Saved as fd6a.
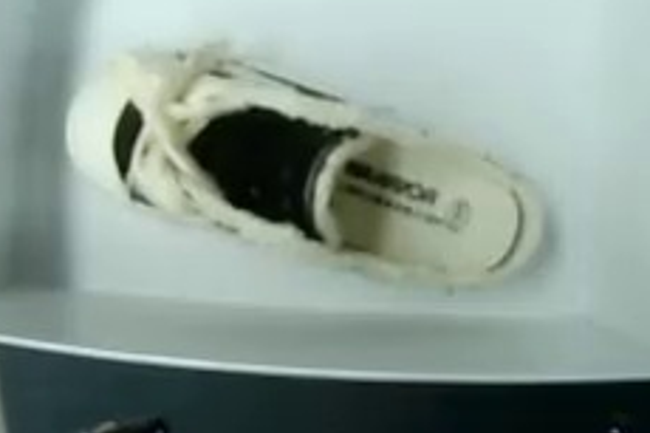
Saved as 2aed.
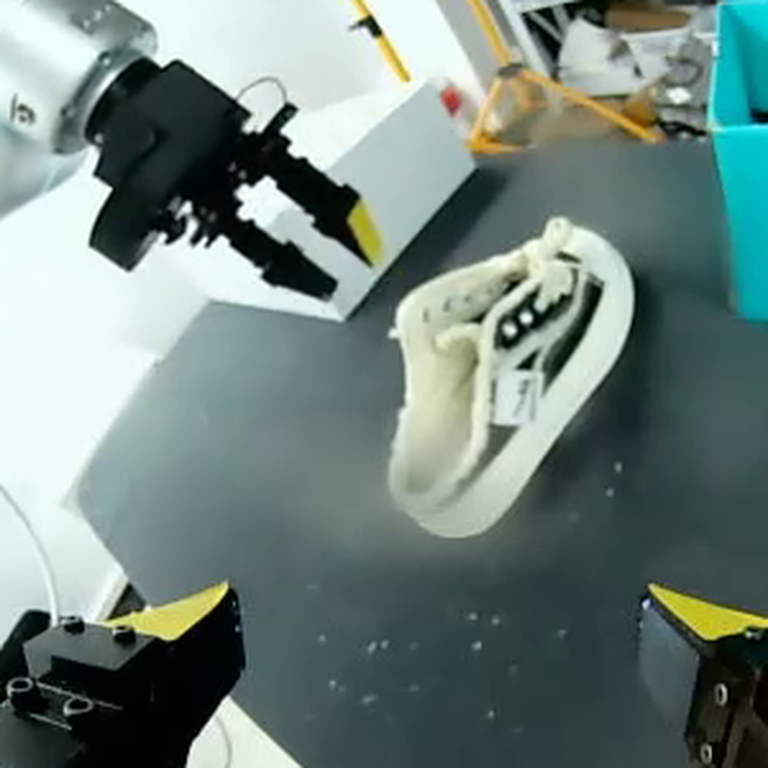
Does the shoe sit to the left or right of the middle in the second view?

right

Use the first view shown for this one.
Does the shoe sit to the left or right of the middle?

left

